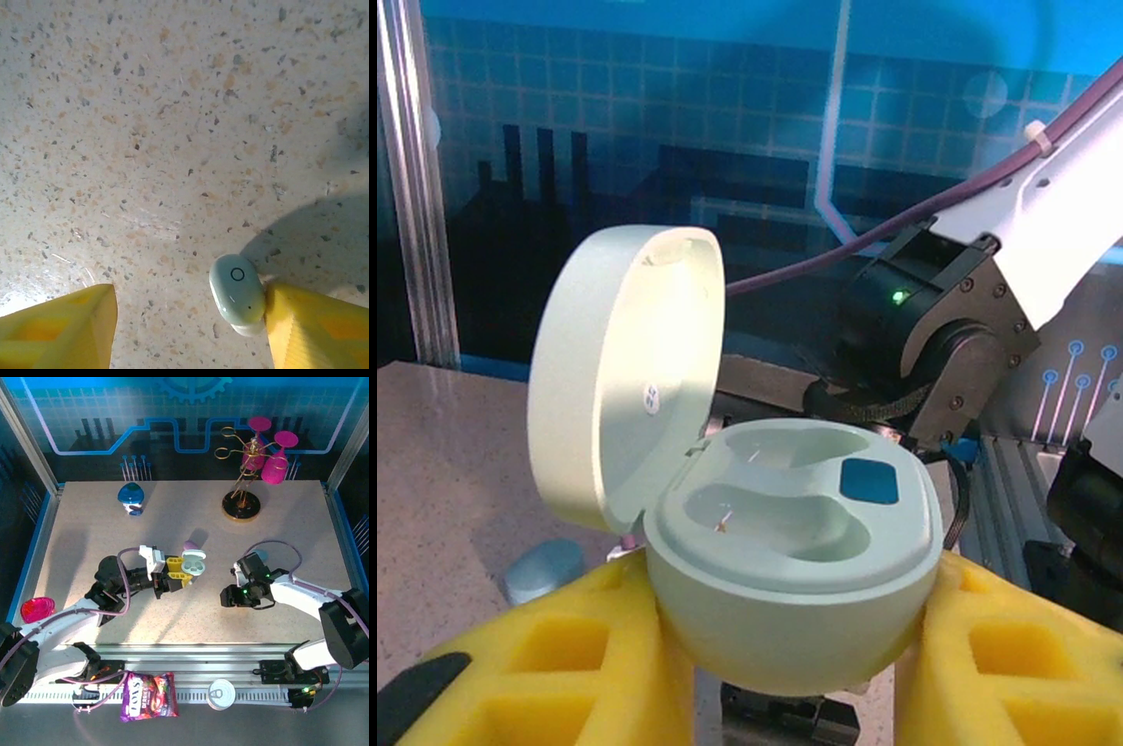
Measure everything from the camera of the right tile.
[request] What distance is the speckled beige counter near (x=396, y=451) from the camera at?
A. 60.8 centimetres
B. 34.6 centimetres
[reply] A
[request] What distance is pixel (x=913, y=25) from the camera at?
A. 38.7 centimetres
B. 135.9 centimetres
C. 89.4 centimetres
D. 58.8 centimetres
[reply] D
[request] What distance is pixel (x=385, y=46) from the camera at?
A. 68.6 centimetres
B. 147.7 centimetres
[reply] A
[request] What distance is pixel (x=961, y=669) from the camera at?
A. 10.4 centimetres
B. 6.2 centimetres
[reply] B
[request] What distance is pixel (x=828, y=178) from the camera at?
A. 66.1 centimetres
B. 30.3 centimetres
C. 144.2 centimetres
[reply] A
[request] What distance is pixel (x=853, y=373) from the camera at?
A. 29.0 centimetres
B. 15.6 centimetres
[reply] A
